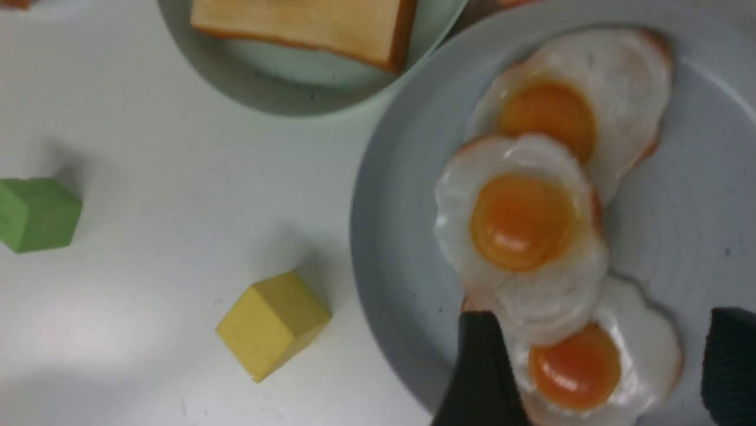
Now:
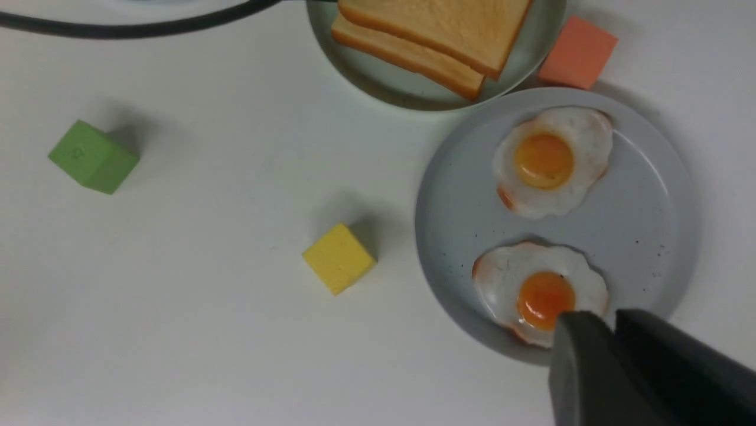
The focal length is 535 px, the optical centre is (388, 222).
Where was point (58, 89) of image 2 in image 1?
[9, 135]
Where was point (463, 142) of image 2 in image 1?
[421, 124]
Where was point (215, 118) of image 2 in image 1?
[140, 140]
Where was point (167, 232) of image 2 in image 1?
[124, 282]
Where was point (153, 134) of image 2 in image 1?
[89, 172]
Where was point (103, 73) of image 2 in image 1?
[37, 108]
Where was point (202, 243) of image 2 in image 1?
[157, 293]
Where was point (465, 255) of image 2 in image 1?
[448, 293]
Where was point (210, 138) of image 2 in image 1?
[140, 167]
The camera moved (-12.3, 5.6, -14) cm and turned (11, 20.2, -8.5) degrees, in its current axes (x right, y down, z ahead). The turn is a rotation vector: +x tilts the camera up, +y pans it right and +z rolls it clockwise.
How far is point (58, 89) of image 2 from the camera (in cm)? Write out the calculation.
In image 1: (9, 135)
Lens distortion: small
With the camera's turn undone = (9, 135) rotated by (-11, -20.2, 8.5) degrees = (-349, 131)
Shift in x = -349 - 58 = -407 px
Pixels from centre = -349 - 388 = -737 px
Depth = (focal length · move right - pixels from centre · move ahead) / shift = (535 · (-12.3) - (-737) · (-14)) / (-407) = (-6580.5 - 10318) / (-407) = -16898.5 / (-407) = 41.5 cm
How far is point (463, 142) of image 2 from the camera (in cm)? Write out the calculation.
In image 1: (421, 124)
Lens distortion: small
With the camera's turn undone = (421, 124) rotated by (-11, -20.2, 8.5) degrees = (236, 218)
Shift in x = 236 - 463 = -227 px
Pixels from centre = 236 - 388 = -152 px
Depth = (focal length · move right - pixels from centre · move ahead) / shift = (535 · (-12.3) - (-152) · (-14)) / (-227) = (-6580.5 - 2128) / (-227) = -8708.5 / (-227) = 38.4 cm
